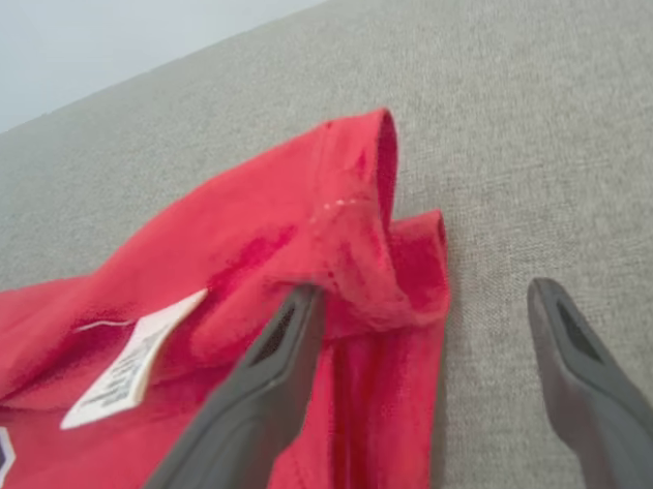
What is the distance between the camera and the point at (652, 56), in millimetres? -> Its depth is about 158 millimetres.
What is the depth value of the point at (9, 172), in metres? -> The camera is 0.384 metres from the point at (9, 172).
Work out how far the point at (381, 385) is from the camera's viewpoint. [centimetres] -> Maybe 12.4 centimetres.
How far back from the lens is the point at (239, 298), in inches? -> Approximately 4.9 inches.
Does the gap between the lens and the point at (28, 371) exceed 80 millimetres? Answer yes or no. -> yes
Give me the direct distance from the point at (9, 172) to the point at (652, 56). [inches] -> About 15.2 inches apart.
